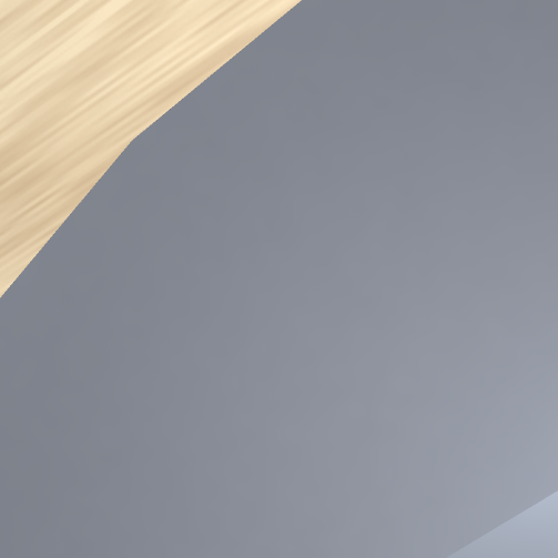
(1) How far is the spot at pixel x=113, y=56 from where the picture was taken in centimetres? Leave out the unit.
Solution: 13.1
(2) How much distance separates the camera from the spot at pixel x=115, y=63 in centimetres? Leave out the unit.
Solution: 13.1
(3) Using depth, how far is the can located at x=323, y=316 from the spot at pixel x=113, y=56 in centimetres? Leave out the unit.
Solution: 16.1
